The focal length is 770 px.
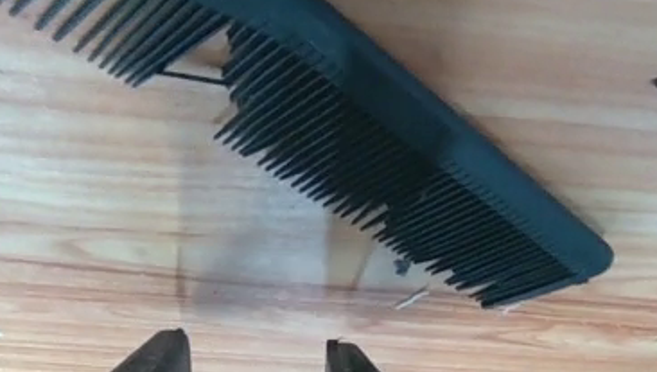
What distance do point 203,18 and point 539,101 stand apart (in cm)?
4.8

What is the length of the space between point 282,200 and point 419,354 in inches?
2.48

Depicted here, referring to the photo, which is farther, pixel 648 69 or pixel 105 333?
pixel 105 333

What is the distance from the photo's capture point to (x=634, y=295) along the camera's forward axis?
0.15m

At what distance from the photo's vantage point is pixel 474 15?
0.321 ft

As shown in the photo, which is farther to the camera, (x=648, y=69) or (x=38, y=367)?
(x=38, y=367)

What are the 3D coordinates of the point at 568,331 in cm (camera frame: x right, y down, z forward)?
(5.0, 3.1, 16.3)

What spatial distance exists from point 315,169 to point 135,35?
0.114 feet

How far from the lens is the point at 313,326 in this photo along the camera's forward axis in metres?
0.16

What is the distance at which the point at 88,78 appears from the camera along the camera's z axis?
103 mm

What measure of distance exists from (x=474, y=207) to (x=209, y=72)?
0.05 m

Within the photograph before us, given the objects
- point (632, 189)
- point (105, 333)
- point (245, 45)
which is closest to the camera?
point (245, 45)

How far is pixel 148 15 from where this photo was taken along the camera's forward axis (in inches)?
3.75

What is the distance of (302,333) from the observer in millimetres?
160

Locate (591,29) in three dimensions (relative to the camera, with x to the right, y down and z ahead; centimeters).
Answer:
(3.3, -1.9, 10.0)

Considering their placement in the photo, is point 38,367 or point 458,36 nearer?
point 458,36

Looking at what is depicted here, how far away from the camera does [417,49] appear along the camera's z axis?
10.2cm

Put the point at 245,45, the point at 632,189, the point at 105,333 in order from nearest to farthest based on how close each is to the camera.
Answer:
the point at 245,45
the point at 632,189
the point at 105,333

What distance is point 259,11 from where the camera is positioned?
0.10 m

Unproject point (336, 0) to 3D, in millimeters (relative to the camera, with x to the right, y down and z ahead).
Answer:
(1, -22, 96)

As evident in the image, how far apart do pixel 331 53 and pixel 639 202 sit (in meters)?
0.06

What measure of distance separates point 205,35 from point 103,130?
2.4cm

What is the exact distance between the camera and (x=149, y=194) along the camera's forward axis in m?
0.12
